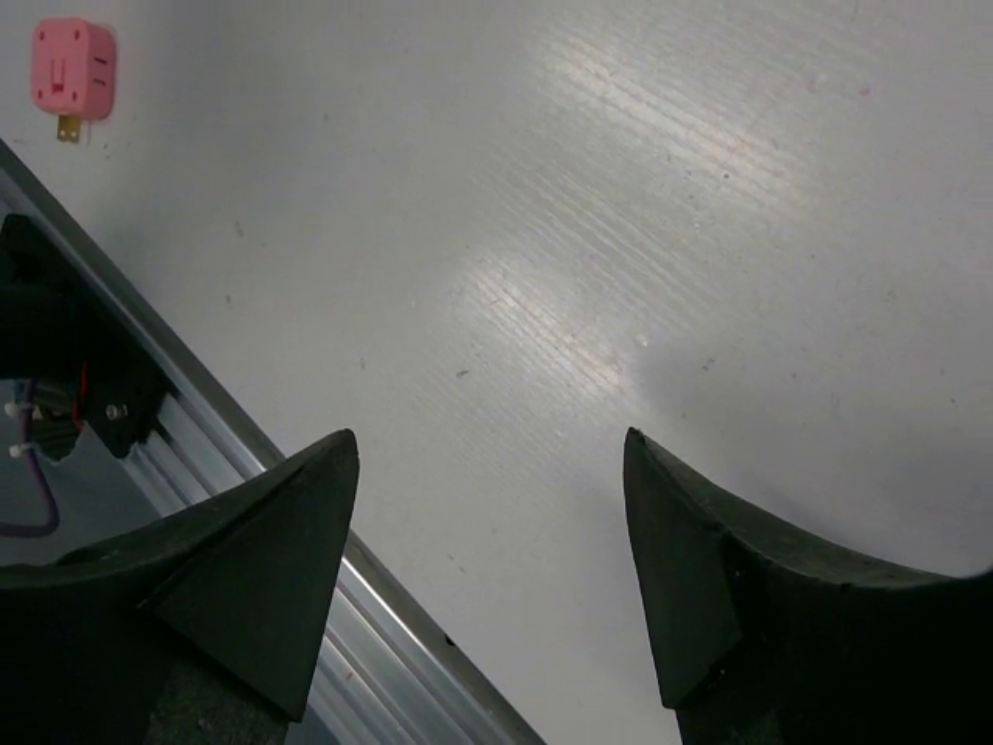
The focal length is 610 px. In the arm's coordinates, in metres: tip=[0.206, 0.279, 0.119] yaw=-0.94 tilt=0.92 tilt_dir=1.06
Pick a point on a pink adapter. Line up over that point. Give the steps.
Pink adapter: at (73, 53)
Where the gripper would land: (627, 401)
Gap right in the image ≈ -0.347 m
Gap up in the image ≈ 0.201 m
Image right, in the arm's axes = (cos(yaw), sin(yaw)) = (cos(-0.94), sin(-0.94)) = (0.590, -0.808)
Image up, in the arm's axes = (-sin(yaw), cos(yaw)) = (0.808, 0.590)
Move = gap right × image right + gap up × image up = -0.347 × (0.590, -0.808) + 0.201 × (0.808, 0.590) = (-0.042, 0.399) m
Goal = tip + move = (0.206, 0.279) + (-0.042, 0.399) = (0.164, 0.678) m
Length of the move = √((-0.042)² + 0.399²) = 0.401 m
Lined up to begin with (within 0.02 m)? 0.401 ≥ 0.02, so no
